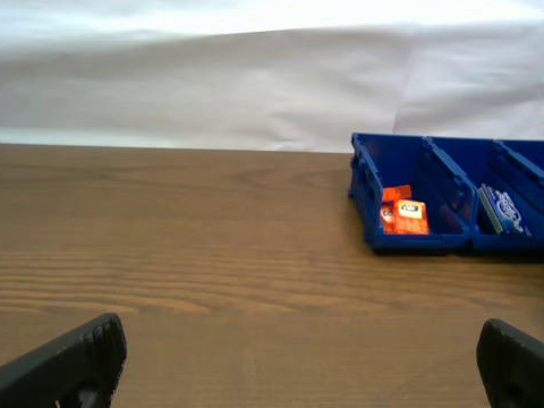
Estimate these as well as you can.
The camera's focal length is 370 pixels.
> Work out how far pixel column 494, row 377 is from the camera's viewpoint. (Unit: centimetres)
8.0 cm
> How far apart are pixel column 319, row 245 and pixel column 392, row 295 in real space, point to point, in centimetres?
9.8 cm
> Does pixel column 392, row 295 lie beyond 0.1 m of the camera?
yes
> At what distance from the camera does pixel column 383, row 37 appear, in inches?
20.6 in
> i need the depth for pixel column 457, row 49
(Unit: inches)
20.8 in
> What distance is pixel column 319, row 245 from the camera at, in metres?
0.407 m
